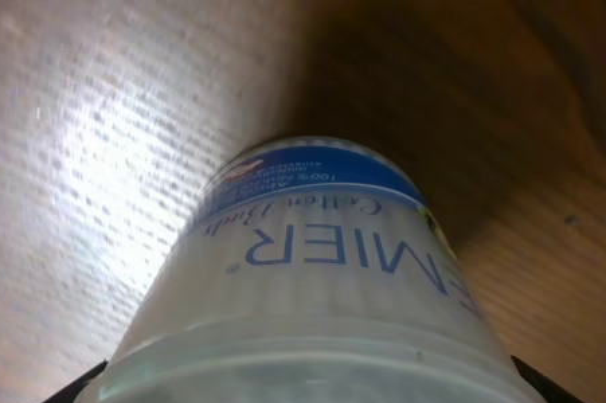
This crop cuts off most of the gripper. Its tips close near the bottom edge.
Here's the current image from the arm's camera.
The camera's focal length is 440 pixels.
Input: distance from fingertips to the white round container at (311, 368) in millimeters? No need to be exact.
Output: Distance from the claw tips to the white round container is estimated at 42 millimetres.
